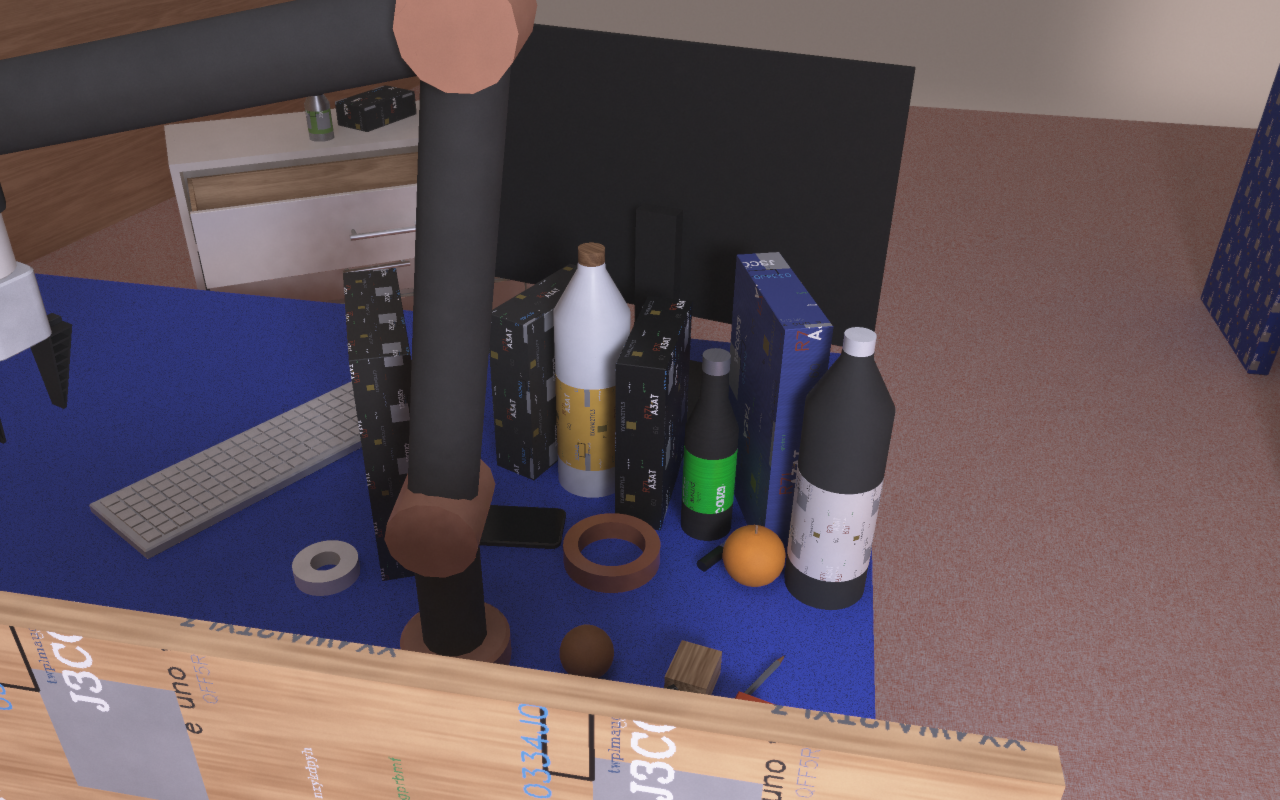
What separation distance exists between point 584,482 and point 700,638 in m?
0.271

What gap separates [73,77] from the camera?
2.341ft

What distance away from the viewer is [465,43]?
0.677m

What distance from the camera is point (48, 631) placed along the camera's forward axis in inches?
18.73

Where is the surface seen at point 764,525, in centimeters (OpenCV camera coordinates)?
(13.9, 14.0, 115.6)

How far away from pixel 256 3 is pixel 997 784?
4.457 metres

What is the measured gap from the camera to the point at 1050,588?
2.180 meters

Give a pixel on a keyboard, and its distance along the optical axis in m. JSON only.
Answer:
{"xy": [232, 474], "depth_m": 1.274}

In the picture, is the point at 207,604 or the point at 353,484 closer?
the point at 207,604

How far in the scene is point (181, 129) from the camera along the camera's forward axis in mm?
2096

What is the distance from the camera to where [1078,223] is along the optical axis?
3.899m

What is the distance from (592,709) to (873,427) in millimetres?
607

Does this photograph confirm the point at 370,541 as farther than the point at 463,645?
Yes

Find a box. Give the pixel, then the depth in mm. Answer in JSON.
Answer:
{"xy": [380, 393], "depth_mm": 1015}

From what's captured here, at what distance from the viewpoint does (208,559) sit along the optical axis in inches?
45.74

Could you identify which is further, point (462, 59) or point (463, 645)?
point (463, 645)

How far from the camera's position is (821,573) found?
1.086 metres

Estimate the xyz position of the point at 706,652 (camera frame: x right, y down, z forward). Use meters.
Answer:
(0.065, 0.247, 1.015)

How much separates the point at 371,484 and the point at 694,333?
211.0cm
